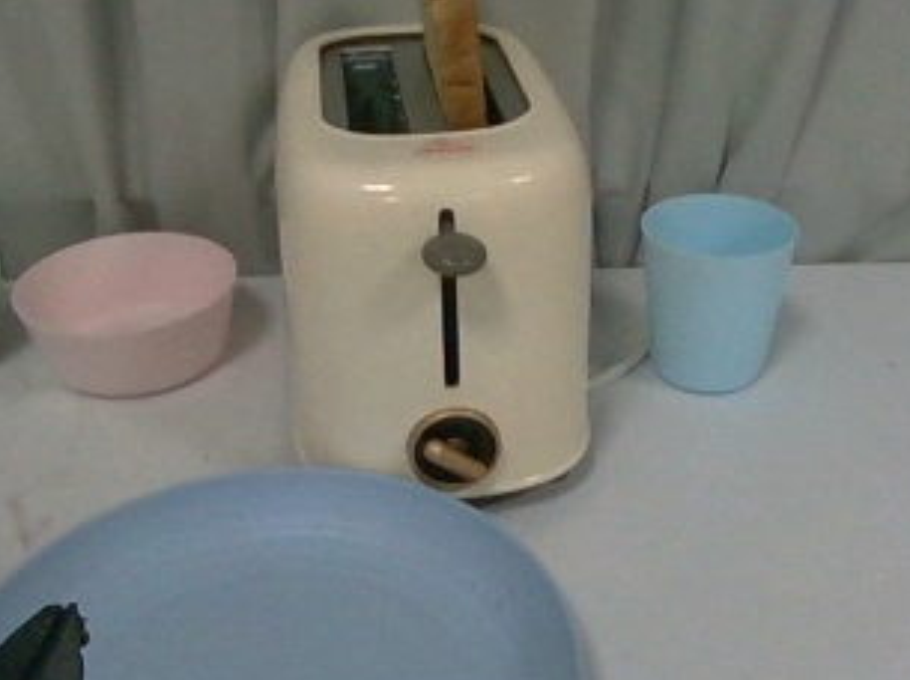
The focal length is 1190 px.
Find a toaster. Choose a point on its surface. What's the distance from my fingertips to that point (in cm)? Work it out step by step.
Where the fingertips would meet: at (518, 612), depth ≈ 10.0 cm
Toaster: at (434, 243), depth ≈ 44.8 cm
Forward = object depth - fingertip depth = 44.8 - 10.0 = 34.8 cm
Right of the fingertips ≈ -0.4 cm
Down from the fingertips ≈ -6.1 cm
Distance = sqrt(forward^2 + right^2 + down^2) = sqrt(34.8^2 + (-0.4)^2 + (-6.1)^2) = 35.3 cm
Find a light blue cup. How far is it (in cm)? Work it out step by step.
Position in the image: (705, 353)
Edge pixels: (720, 195), (720, 392)
Size in the image = 392 - 195 = 197 px
Actual size ≈ 10.3 cm
Depth = focal length * actual size / size in the image = 1190 * 10.3 / 197 = 62.2 cm
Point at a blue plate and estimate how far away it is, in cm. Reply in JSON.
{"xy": [335, 666], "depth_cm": 44.3}
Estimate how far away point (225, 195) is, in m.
0.68
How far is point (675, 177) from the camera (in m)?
0.68
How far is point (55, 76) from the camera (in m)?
0.64
